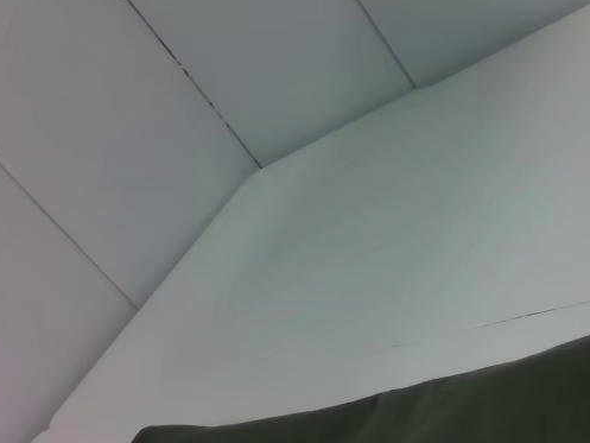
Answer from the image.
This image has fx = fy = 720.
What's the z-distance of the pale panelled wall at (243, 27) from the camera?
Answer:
116.7 centimetres.
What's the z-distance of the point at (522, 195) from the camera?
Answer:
61.3 centimetres.
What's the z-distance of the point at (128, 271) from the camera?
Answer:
114.0 centimetres.
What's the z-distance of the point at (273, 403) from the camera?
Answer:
60.6 centimetres.
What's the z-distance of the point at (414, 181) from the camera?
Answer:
80.3 centimetres.
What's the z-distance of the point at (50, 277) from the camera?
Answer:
104.8 centimetres.
